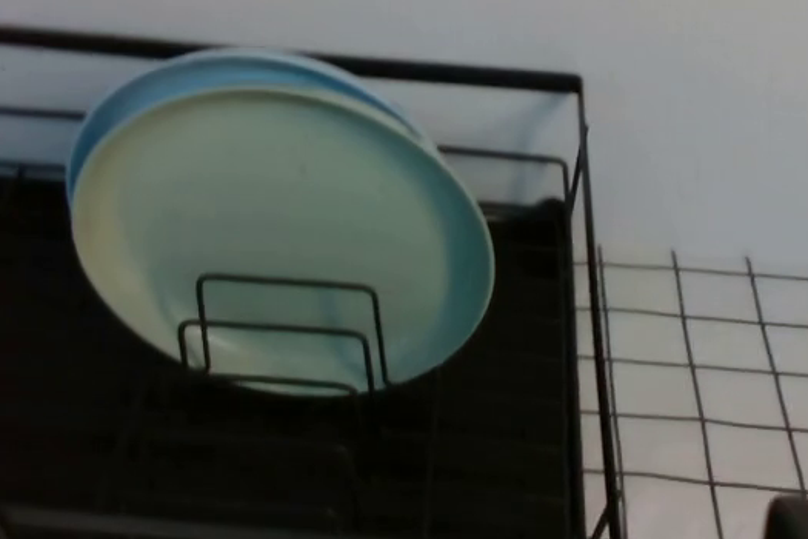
Given the location of the rack at (x=151, y=496), what camera-frame translation (left/right, up/down, forward/back) would bring the plate at (x=274, y=184) to it? Give it in centimeters. A rough figure will do. Use signs: + is right and down and forward. Format: JSON
=> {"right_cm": -7, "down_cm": 15, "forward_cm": 3}
Is the plate at (x=274, y=184) less wide than 8 centimeters? Format: JSON
=> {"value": false}
